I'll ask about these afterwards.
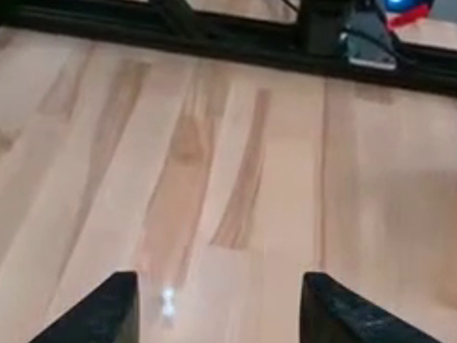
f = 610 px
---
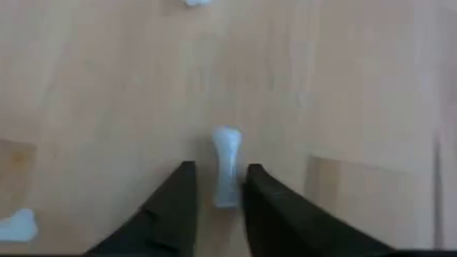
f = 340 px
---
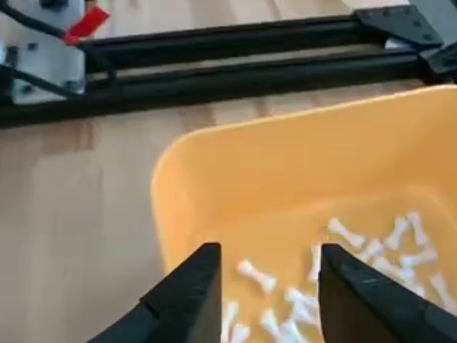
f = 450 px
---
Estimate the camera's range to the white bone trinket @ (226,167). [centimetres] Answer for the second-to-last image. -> 10.4 cm
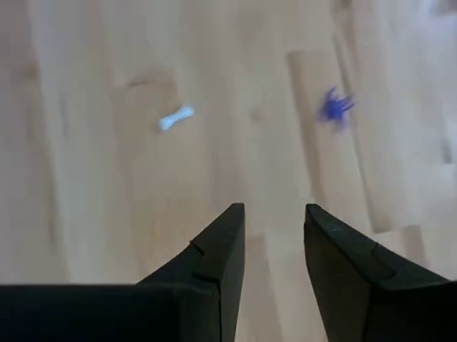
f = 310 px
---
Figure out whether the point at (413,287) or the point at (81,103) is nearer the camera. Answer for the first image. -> the point at (413,287)
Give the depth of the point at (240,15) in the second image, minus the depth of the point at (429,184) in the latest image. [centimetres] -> -12.9 cm
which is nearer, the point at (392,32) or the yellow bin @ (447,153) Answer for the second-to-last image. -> the yellow bin @ (447,153)
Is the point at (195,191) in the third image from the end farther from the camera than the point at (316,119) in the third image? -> nope
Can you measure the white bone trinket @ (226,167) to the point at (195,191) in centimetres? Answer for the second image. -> 1.4 cm
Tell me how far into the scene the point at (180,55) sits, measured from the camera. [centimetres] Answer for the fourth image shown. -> 22.9 cm
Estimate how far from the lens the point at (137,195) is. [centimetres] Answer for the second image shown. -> 9.8 cm
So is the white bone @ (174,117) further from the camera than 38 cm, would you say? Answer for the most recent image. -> nope
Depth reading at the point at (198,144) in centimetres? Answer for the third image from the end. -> 10.4 cm
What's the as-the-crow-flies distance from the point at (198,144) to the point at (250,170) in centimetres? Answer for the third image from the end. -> 1.8 cm
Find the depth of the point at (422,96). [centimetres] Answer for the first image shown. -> 67.6 cm
